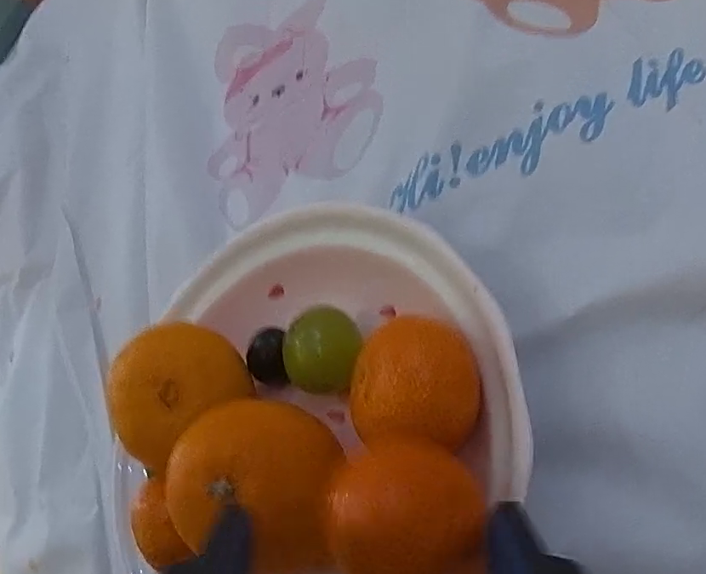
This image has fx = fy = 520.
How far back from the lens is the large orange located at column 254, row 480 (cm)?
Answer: 14.2 cm.
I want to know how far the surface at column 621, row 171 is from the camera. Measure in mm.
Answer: 149 mm.
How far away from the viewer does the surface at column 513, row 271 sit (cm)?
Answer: 16.2 cm.
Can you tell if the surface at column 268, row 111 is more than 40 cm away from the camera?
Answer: Nope.
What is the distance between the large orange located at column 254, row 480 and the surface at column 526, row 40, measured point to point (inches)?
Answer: 7.4 in.
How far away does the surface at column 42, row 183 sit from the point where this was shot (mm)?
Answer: 400 mm.
